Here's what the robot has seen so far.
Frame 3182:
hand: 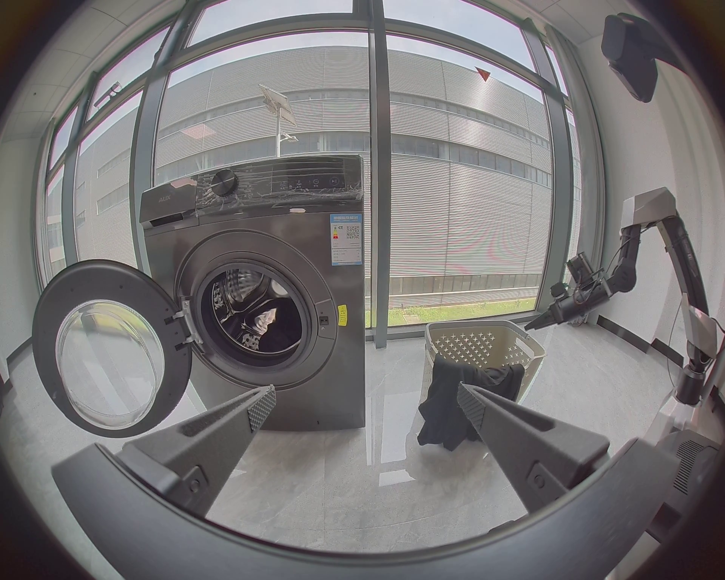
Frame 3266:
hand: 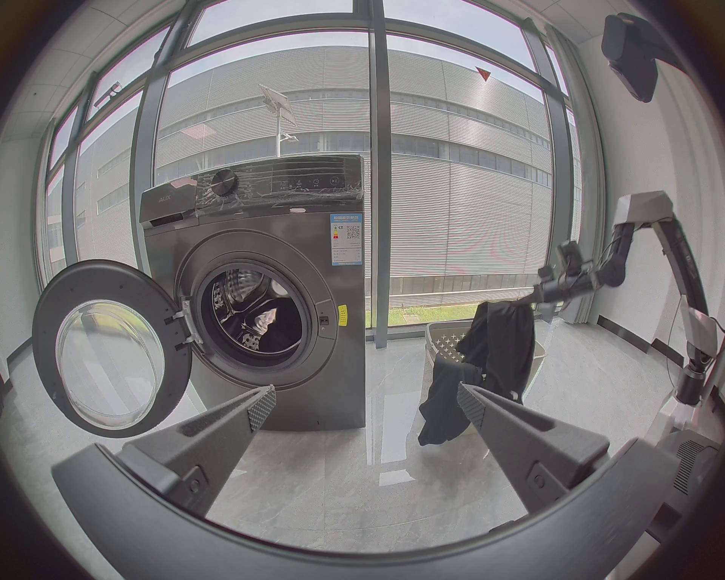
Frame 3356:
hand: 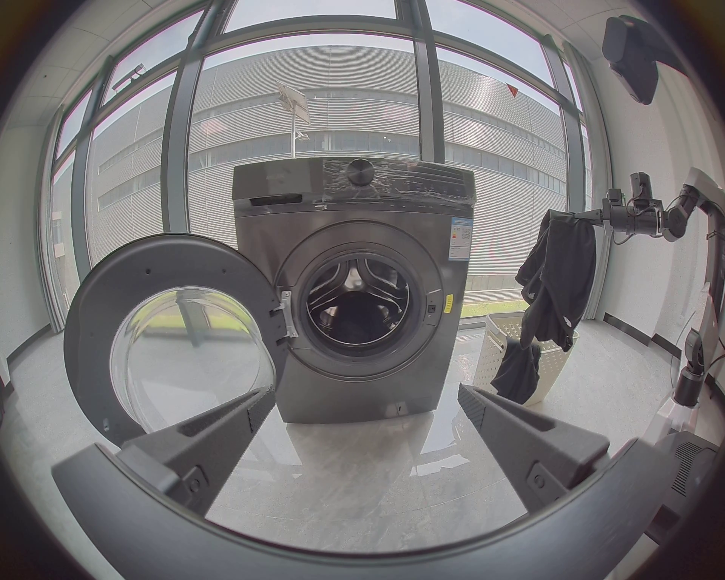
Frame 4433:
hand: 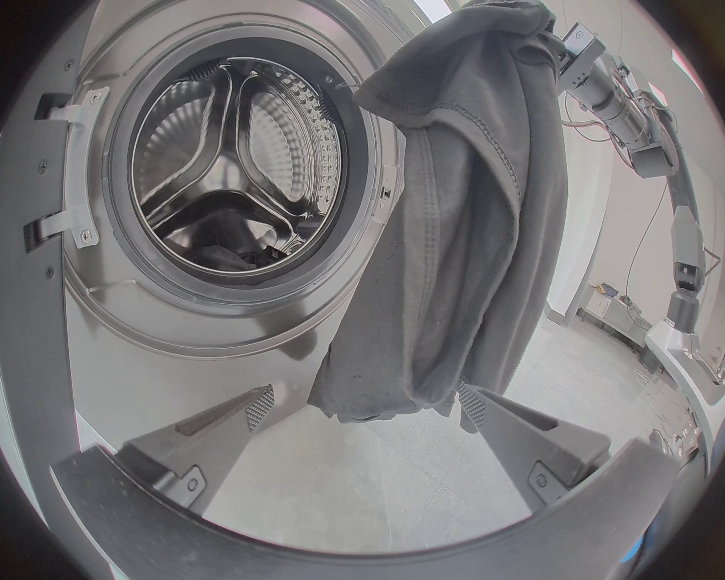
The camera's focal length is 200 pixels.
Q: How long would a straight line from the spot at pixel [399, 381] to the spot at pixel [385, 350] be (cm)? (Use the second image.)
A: roughly 25.1 centimetres
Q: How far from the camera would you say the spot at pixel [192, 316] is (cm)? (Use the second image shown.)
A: roughly 43.3 centimetres
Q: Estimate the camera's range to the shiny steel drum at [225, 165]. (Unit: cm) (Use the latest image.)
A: roughly 31.5 centimetres
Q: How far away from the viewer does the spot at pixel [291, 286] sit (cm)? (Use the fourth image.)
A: roughly 25.4 centimetres
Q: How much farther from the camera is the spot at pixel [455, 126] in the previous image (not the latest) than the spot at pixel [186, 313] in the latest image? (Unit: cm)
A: 69.1 centimetres
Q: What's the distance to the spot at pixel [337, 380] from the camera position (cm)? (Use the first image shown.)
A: roughly 52.6 centimetres
